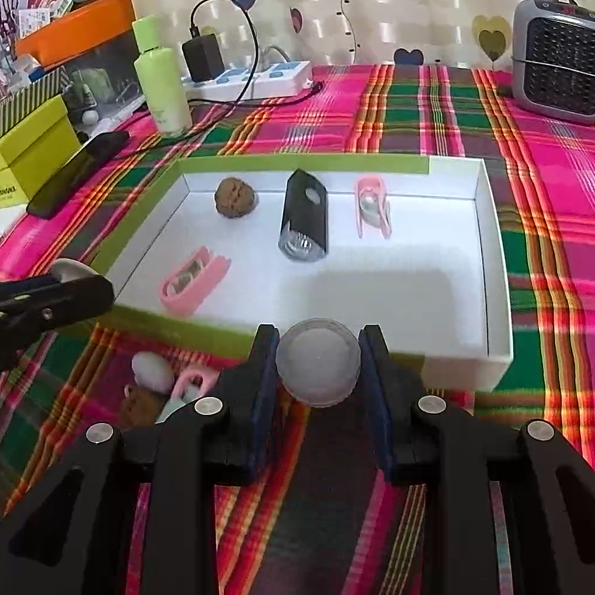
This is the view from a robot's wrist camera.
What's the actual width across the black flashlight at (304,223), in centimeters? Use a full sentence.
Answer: The width across the black flashlight at (304,223) works out to 3.1 centimeters.
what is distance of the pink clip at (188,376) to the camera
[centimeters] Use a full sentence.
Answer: The distance from the camera to the pink clip at (188,376) is 16.1 centimeters.
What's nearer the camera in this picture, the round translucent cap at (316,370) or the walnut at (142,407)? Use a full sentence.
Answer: Looking at the round translucent cap at (316,370) and the walnut at (142,407), what sits nearer the lens is the round translucent cap.
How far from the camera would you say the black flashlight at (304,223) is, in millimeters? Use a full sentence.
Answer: From the lens, the black flashlight at (304,223) is about 219 millimeters away.
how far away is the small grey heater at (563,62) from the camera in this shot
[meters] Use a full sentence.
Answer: The small grey heater at (563,62) appears at a camera distance of 0.276 meters.
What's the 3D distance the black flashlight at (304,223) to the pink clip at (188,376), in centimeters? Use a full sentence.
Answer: The vector from the black flashlight at (304,223) to the pink clip at (188,376) has a length of 11.1 centimeters.
